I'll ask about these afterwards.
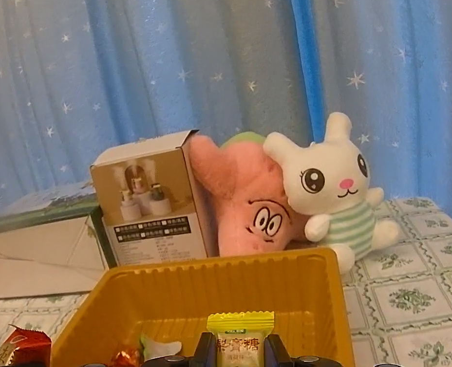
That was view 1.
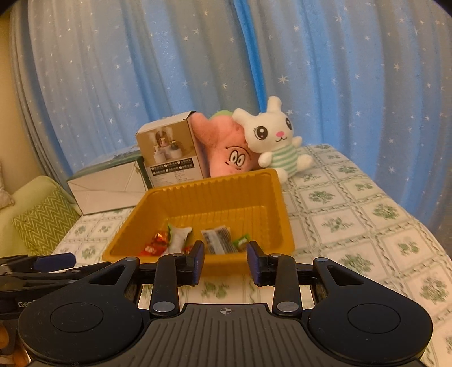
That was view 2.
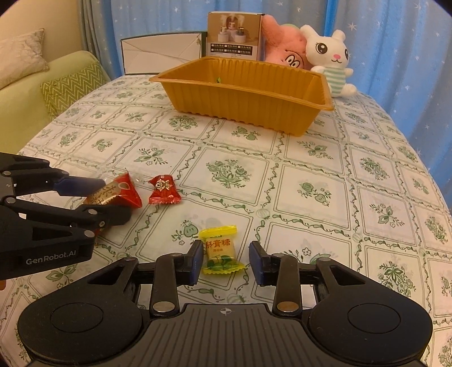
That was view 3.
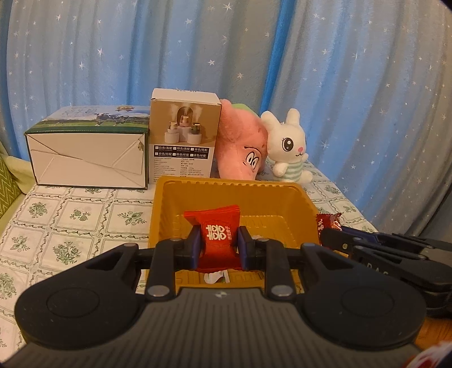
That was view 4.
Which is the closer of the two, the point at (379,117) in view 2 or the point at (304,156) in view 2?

When the point at (379,117) in view 2 and the point at (304,156) in view 2 are compared by distance to the camera, the closer is the point at (304,156) in view 2.

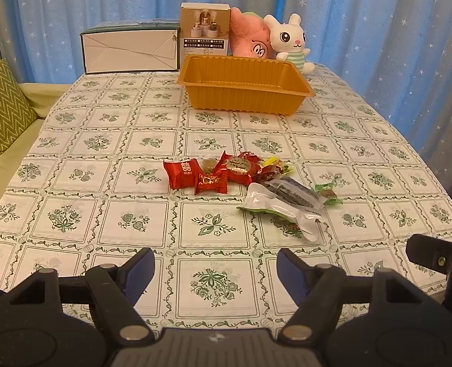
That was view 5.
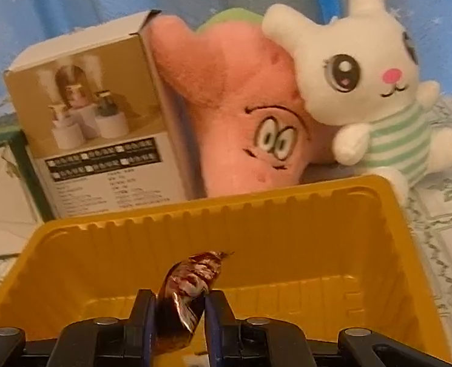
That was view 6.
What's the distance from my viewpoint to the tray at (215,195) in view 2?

By my estimate, the tray at (215,195) in view 2 is 41.6 centimetres from the camera.

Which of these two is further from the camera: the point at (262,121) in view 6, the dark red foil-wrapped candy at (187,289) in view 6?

Checking the point at (262,121) in view 6 against the dark red foil-wrapped candy at (187,289) in view 6, the farther from the camera turns out to be the point at (262,121) in view 6.

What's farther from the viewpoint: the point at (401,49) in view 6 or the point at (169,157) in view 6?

Of the point at (401,49) in view 6 and the point at (169,157) in view 6, the one sitting further away is the point at (169,157) in view 6.

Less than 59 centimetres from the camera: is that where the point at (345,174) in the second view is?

Yes.

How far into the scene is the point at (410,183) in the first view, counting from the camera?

The estimated depth of the point at (410,183) in the first view from the camera is 61.3 centimetres.

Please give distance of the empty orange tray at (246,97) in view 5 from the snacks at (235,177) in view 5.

The distance separating the empty orange tray at (246,97) in view 5 and the snacks at (235,177) in view 5 is roughly 20.8 centimetres.

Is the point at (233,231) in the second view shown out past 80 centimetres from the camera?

No.

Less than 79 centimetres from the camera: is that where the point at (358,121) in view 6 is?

Yes.

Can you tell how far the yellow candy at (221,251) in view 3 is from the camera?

The yellow candy at (221,251) in view 3 sits 14.9 centimetres from the camera.

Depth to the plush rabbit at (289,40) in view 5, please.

The plush rabbit at (289,40) in view 5 has a depth from the camera of 68.6 centimetres.

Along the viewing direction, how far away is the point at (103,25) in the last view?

The camera sees the point at (103,25) in the last view at a depth of 40.5 centimetres.

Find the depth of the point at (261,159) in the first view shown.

The distance from the camera to the point at (261,159) in the first view shown is 48.4 centimetres.

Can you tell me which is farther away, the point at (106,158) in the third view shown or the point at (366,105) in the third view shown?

Of the point at (106,158) in the third view shown and the point at (366,105) in the third view shown, the camera is farther from the point at (366,105) in the third view shown.

